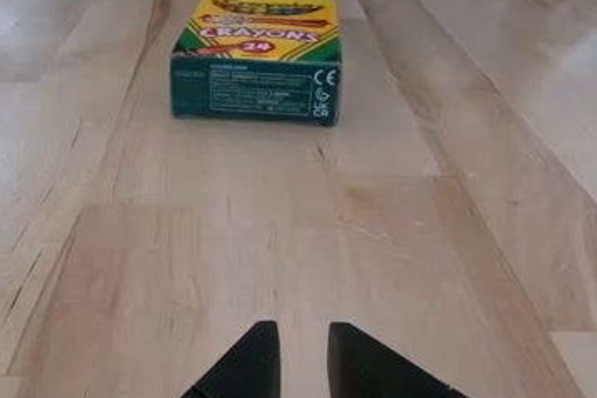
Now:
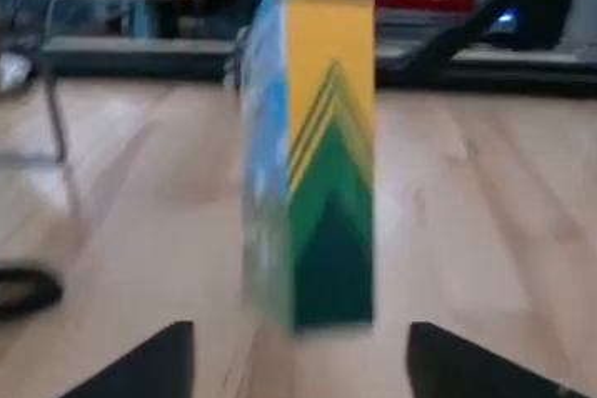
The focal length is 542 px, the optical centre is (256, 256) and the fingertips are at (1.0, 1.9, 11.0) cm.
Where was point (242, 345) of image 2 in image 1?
[49, 245]
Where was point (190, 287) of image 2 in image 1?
out of view
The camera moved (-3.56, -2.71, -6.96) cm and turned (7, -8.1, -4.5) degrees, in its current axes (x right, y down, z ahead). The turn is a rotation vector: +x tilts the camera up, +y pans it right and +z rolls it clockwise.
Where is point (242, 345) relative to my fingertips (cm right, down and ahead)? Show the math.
Same point in image 1: (49, 245)
Lens distortion: small
With the camera's turn undone = (49, 245) rotated by (-7, 8.1, 4.5) degrees = (131, 298)
Parallax in x = 131 − 242 = -111 px
Pixels from centre = 131 − 256 = -125 px
Depth = (focal length × move right − pixels from centre × move ahead) / parallax = (542 × (-3.56) − (-125) × (-6.96)) / (-111) = (-1929.52 − 870) / (-111) = -2799.52 / (-111) = 25.2 cm
Right of the camera = (x − centre x) × depth / focal length = (242 − 256) × 25.2 / 542 = -0.7 cm
Down from the camera = (y − centre y) × depth / focal length = (345 − 256) × 25.2 / 542 = 4.1 cm
Offset = (right, down, depth) − fingertips = (-0.7, 4.1, 25.2) − (1.0, 1.9, 11.0) = (-1.7, 2.2, 14.2) cm
Between the fingers? no
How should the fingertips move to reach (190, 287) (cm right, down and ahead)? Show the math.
Same point in image 1: out of view, so can't triangulate
Estimated depth ≈ 28.7 cm
Right of the camera = (x − centre x) × depth / focal length = (190 − 256) × 28.7 / 542 = -3.5 cm
Down from the camera = (y − centre y) × depth / focal length = (287 − 256) × 28.7 / 542 = 1.6 cm
Offset = (right, down, depth) − fingertips = (-3.5, 1.6, 28.7) − (1.0, 1.9, 11.0) = (-4.5, -0.3, 17.7) cm
Between the fingers? no
